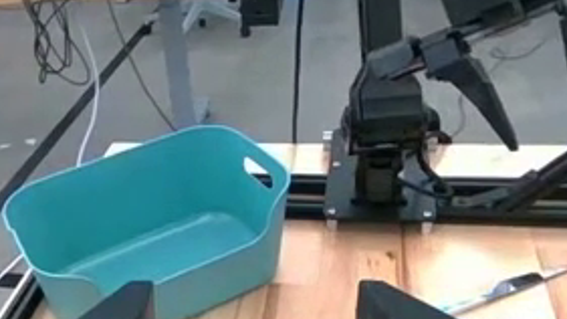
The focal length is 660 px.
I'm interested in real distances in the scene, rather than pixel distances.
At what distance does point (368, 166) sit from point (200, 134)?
0.646ft

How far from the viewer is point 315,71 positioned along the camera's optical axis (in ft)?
11.11

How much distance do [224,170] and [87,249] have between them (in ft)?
0.61

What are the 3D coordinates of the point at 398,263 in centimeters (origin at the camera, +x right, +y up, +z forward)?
(12.3, -11.4, 72.9)

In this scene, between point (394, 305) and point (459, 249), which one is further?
point (459, 249)

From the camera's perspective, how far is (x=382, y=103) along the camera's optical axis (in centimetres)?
72.5

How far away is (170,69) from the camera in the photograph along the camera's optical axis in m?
2.67

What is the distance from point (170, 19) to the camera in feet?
8.39

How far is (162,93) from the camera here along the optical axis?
3228 mm

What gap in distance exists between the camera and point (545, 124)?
111.35 inches

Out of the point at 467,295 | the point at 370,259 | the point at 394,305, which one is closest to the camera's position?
the point at 394,305

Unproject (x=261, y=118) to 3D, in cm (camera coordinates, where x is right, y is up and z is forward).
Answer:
(-11.0, 18.2, 295.7)

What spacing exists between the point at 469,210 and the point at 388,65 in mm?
363

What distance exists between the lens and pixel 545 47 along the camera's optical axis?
352.2 cm

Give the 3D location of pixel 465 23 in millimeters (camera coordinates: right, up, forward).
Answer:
(114, 87, 444)

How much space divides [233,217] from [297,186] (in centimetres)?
10.7

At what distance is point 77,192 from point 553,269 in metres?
0.52

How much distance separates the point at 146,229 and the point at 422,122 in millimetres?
338

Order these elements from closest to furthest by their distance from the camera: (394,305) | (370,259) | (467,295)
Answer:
(394,305), (467,295), (370,259)

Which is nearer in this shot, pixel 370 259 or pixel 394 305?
pixel 394 305

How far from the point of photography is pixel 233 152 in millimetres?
758

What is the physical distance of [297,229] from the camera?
31.21 inches
